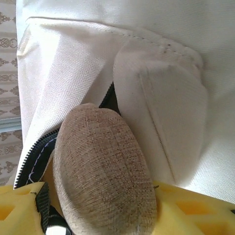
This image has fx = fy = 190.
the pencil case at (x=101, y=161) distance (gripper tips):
1.2 inches
